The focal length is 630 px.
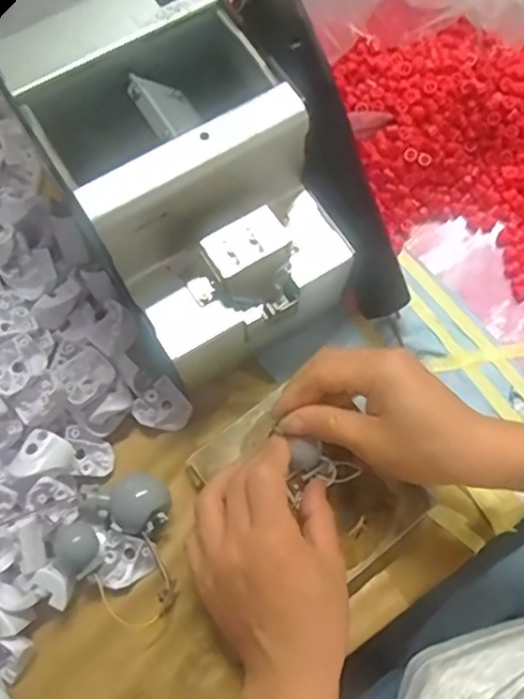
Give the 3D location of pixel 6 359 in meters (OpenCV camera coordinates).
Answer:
(-0.155, 0.006, 0.387)

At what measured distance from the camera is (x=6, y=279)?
0.41 m

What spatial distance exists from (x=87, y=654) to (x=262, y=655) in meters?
0.13

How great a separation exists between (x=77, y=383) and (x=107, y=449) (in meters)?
0.05

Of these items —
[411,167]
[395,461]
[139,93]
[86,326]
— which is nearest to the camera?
[395,461]

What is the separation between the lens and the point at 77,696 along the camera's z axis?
0.36 m

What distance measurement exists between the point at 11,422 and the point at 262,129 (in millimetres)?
223

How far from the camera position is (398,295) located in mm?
400

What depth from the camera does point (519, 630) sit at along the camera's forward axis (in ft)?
1.24

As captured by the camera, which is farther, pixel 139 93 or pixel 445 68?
pixel 445 68

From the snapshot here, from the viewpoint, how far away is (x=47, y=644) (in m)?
0.37

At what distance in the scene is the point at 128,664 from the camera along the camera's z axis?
36.1cm

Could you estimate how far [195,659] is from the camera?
366mm

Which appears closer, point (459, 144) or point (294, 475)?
point (294, 475)

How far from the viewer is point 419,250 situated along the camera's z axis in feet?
1.49

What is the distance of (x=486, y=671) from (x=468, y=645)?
0.02 metres

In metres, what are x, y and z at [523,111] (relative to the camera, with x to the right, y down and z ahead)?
(0.191, -0.173, 0.457)

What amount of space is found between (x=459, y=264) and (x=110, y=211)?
0.26 m

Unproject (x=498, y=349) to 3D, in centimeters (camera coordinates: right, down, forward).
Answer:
(16.1, 0.0, 42.3)

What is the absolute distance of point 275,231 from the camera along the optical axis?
0.35m

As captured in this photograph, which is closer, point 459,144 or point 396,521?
point 396,521

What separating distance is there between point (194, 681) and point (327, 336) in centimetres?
23.3

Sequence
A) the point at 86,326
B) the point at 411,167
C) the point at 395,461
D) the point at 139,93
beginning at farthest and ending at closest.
1. the point at 411,167
2. the point at 86,326
3. the point at 139,93
4. the point at 395,461
